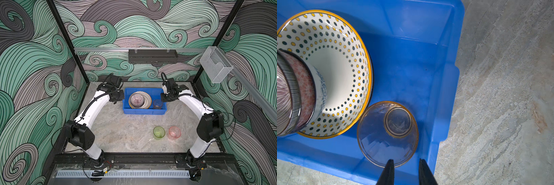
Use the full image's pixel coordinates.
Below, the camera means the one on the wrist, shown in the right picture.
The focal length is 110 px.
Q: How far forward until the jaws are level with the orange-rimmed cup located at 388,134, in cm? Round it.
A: 6
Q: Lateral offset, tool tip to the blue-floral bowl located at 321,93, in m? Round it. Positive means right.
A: -0.13
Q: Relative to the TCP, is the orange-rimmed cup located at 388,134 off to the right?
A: Nope
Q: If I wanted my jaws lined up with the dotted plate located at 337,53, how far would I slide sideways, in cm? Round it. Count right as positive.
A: -13
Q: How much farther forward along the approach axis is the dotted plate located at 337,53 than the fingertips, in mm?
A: 171
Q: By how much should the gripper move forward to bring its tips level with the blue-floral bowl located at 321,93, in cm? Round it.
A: 10
